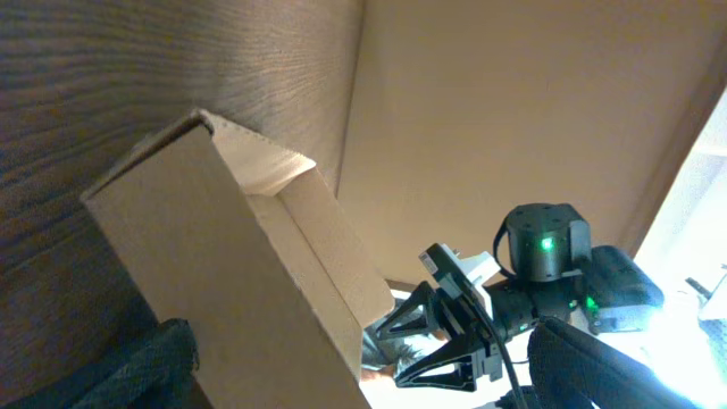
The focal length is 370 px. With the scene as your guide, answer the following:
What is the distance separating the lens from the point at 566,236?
0.35m

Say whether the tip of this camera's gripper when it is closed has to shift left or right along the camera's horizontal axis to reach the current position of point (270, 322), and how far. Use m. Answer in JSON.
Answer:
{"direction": "left", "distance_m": 0.026}

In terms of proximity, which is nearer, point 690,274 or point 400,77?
point 400,77

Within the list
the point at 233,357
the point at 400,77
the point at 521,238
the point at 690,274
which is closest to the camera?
the point at 233,357

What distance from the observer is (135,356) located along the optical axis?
0.237ft

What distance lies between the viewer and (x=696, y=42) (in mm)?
780

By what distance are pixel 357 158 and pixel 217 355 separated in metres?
0.87

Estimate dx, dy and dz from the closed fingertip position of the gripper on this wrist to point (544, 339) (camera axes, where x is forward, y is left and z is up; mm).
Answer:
(-8, -44, 2)

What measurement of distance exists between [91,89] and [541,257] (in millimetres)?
360

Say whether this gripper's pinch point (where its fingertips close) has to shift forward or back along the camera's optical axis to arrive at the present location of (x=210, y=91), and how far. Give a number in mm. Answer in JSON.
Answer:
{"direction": "forward", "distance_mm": 82}

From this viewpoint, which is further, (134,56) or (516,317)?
(516,317)

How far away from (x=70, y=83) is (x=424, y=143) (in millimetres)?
867

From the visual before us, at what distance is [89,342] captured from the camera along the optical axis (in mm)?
125

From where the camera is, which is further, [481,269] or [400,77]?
[400,77]

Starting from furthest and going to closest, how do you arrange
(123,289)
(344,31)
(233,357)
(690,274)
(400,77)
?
(690,274)
(400,77)
(344,31)
(123,289)
(233,357)

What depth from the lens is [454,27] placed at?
0.82 metres

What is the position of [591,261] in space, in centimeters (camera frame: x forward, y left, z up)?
(36.3, -22.5, -5.6)

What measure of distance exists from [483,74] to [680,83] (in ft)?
1.41

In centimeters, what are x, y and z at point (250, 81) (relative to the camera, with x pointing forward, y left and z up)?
(22.2, 6.9, 7.5)

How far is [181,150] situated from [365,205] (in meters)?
0.90

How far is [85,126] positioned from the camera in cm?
10.6

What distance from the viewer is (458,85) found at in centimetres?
86.6

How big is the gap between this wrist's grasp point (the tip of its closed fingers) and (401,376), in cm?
28.4

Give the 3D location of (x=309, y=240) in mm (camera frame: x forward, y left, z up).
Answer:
(265, 40, -25)

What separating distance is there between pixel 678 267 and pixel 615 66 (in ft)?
7.50

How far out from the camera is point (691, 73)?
0.80m

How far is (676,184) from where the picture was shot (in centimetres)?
88.4
